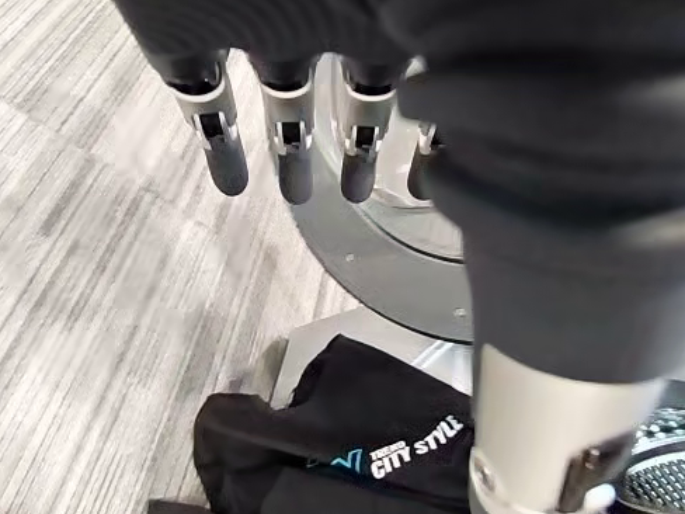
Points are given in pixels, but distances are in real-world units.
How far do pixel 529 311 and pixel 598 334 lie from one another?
1.1cm

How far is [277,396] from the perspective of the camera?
2.112 ft

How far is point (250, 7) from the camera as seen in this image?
6.7cm

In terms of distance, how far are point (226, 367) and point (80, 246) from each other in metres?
0.237

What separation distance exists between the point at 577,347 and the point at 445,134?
0.041 meters

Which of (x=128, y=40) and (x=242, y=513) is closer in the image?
(x=242, y=513)

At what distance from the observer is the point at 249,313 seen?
0.676m

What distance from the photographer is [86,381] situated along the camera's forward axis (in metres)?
0.484

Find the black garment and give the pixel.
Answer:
[340, 466]

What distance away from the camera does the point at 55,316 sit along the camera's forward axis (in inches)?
19.07

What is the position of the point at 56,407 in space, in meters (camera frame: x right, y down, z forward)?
(-0.302, 0.160, 0.457)

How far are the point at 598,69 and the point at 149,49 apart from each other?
73 millimetres

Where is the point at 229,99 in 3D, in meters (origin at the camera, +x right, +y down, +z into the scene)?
(-0.036, -0.050, 0.145)

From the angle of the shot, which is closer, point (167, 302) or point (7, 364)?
point (7, 364)

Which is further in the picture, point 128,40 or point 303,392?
point 128,40

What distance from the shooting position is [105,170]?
1.916 feet

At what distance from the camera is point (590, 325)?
0.219ft

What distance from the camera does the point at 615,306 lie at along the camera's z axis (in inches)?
2.47
